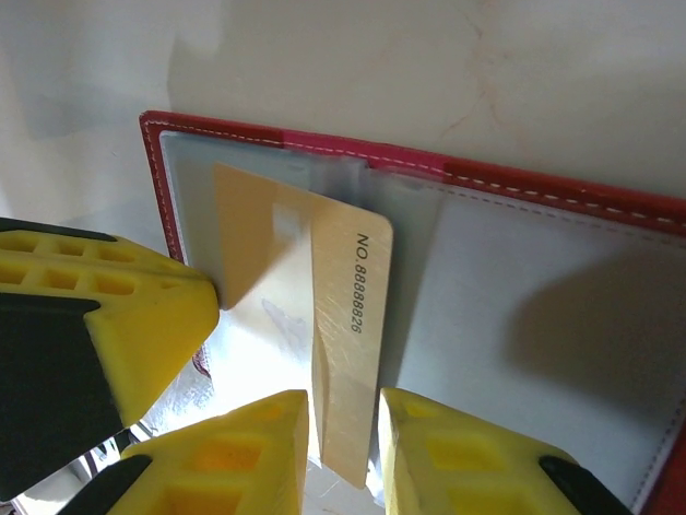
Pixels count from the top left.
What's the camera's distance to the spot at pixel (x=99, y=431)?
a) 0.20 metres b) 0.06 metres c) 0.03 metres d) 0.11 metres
d
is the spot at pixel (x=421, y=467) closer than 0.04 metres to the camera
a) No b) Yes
a
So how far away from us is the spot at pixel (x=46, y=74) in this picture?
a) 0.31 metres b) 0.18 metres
b
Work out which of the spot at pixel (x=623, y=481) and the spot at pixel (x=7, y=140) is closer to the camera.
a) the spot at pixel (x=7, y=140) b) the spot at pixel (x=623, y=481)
b
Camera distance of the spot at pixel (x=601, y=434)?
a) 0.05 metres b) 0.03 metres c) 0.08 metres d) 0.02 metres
c
